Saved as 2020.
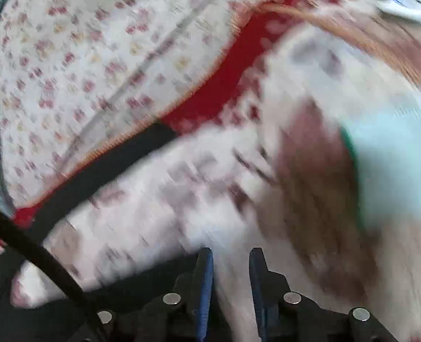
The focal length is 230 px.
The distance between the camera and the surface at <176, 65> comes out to 14.9 inches.
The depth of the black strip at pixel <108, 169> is 13.8 inches.
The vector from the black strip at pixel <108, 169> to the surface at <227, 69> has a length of 9.9 inches.
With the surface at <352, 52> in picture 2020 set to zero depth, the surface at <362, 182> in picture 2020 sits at -1.3 inches.
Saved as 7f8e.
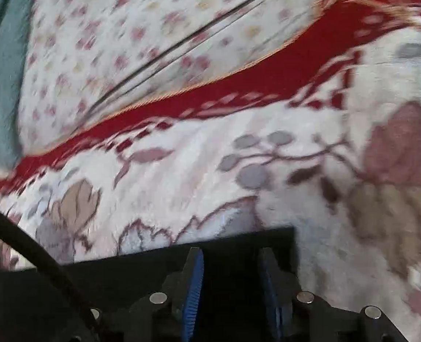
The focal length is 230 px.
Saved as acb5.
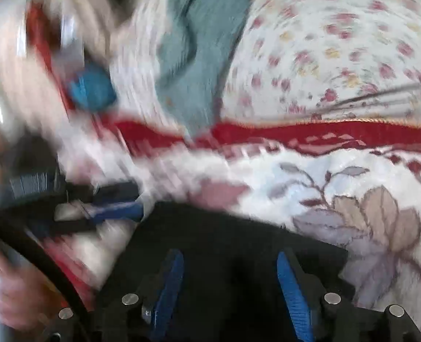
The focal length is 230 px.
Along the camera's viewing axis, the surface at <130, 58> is 30.5 inches out.
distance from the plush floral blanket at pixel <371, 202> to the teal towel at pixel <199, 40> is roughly 20.4 inches
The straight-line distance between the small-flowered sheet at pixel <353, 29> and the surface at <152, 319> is 18.0 inches.
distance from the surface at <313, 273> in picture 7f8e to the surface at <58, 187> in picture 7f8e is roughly 12.4 inches
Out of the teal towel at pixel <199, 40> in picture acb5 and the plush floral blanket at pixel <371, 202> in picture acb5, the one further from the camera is the teal towel.
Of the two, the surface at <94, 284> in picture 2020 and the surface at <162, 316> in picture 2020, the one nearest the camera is the surface at <162, 316> in picture 2020.
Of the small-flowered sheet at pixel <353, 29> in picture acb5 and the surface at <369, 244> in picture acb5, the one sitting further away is the small-flowered sheet at pixel <353, 29> in picture acb5.
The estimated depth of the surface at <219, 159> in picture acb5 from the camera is 15.0 inches.
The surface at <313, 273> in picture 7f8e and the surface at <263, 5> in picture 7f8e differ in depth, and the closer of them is the surface at <313, 273> in picture 7f8e.
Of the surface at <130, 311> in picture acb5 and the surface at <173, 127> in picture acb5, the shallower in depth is the surface at <130, 311> in picture acb5.
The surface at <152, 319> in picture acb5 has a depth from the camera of 2.6 inches.
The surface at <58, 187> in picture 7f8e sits 10.3 inches from the camera.
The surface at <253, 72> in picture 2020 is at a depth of 10.9 inches.
